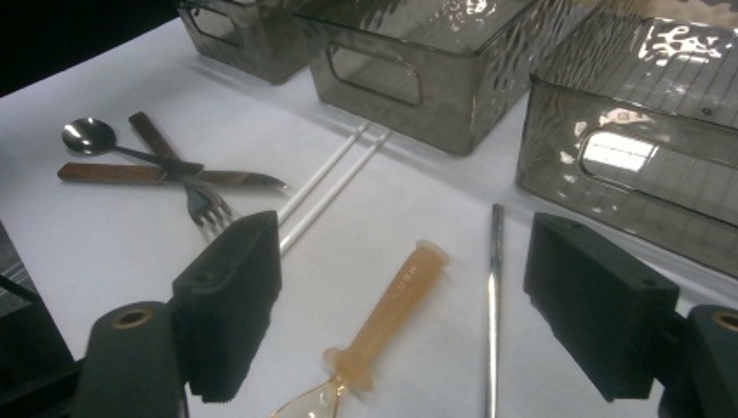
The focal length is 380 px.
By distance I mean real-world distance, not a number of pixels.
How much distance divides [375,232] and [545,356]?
4.39 inches

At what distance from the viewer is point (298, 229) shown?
0.243 metres

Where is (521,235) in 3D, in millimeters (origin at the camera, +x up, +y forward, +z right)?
(-15, 216, 87)

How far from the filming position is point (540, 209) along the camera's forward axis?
226mm

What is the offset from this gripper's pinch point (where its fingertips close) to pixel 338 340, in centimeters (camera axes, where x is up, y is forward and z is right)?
(-6.0, 7.9, -2.4)

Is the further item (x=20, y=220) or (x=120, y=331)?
(x=20, y=220)

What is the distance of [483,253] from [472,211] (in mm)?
31

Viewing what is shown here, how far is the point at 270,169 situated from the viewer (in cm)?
28.5

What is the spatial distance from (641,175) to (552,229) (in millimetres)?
176

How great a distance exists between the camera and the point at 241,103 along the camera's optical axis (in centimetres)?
35.1

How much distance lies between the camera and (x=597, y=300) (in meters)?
0.075

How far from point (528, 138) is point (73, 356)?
0.278 m

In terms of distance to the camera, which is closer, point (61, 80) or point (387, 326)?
point (387, 326)

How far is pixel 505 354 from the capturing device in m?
0.176

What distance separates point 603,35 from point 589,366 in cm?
25.4

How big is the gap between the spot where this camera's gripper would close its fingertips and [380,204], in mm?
135

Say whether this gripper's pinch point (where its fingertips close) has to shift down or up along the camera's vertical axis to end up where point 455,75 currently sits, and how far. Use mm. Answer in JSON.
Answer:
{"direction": "up", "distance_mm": 84}

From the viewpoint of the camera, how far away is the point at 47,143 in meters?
0.353

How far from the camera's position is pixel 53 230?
27.5cm

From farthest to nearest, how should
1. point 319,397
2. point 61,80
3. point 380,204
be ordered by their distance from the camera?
point 61,80
point 380,204
point 319,397

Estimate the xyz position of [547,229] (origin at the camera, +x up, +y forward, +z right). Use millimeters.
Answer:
(-5, 90, 43)

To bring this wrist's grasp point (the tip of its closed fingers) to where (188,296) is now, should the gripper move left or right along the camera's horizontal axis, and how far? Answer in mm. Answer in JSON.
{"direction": "left", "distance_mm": 39}

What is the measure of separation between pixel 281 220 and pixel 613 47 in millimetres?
281

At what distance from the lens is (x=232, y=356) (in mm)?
69

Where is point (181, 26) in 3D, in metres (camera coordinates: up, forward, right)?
(0.240, 0.493, -0.245)

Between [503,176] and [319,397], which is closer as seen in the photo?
[319,397]

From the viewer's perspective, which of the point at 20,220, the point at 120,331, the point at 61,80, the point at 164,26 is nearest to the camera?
the point at 120,331
